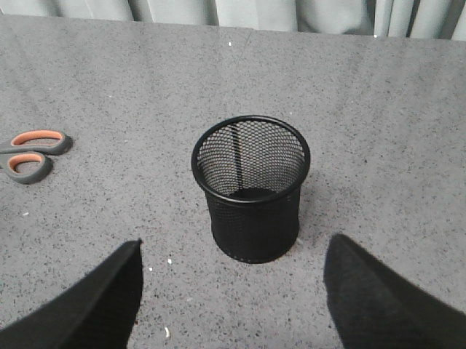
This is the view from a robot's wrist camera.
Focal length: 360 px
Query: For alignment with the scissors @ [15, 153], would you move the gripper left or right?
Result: left
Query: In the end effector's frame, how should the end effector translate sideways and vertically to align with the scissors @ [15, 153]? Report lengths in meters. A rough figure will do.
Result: 0.25 meters left, then 0.06 meters down
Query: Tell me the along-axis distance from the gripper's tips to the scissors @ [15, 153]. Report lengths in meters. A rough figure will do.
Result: approximately 0.31 meters
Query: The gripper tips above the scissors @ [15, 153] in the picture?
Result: no
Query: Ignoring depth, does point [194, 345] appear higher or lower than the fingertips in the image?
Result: lower
